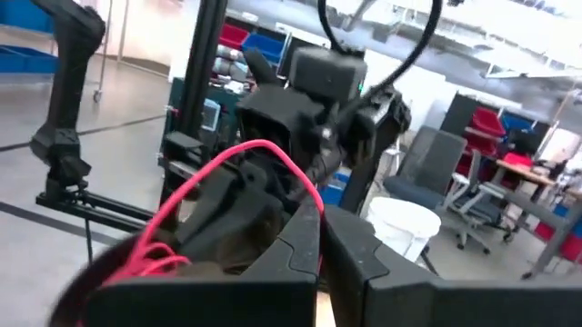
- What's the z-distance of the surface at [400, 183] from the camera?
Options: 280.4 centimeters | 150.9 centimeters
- 280.4 centimeters
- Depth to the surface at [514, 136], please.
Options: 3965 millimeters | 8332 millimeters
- 3965 millimeters
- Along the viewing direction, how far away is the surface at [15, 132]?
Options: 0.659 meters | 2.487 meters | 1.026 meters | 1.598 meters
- 2.487 meters
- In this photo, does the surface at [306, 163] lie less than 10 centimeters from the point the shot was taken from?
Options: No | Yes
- No
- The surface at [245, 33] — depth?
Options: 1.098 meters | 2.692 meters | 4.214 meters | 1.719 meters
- 4.214 meters
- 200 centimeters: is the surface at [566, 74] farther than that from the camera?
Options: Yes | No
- Yes
